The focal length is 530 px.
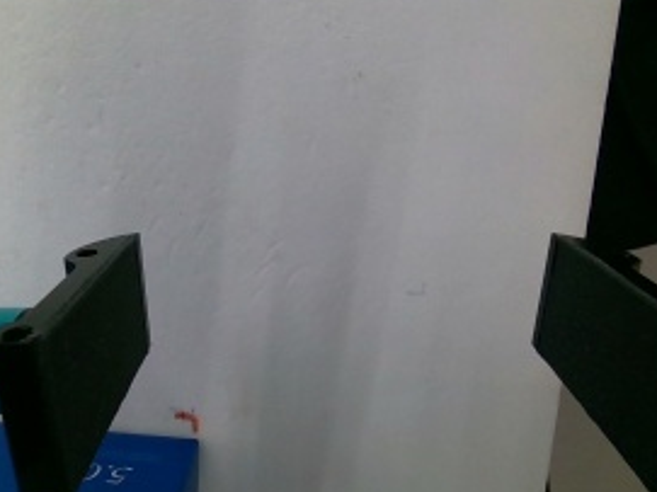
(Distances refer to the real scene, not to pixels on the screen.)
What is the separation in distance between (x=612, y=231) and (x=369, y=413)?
0.231 metres

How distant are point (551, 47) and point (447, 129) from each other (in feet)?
0.149

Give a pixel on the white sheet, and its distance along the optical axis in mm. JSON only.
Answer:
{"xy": [328, 146], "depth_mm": 190}

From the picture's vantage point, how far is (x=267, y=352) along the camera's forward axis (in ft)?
0.657

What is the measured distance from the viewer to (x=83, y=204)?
18.8cm

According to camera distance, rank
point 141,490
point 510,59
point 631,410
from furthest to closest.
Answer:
1. point 510,59
2. point 141,490
3. point 631,410

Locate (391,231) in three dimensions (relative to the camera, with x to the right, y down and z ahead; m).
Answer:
(0.023, -0.005, 0.196)

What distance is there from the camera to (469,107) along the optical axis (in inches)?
7.52

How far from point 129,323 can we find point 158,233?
0.331ft

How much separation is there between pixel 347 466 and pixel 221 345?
0.071 m

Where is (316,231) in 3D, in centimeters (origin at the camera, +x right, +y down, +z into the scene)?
(-0.5, -0.5, 19.4)

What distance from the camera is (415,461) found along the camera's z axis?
0.691ft

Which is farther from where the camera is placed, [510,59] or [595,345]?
[510,59]

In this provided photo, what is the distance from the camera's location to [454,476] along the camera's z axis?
0.698 feet

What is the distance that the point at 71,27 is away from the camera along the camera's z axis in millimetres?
179

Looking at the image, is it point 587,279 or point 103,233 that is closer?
point 587,279

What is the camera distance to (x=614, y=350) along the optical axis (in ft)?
0.283

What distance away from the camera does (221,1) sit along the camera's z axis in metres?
0.181
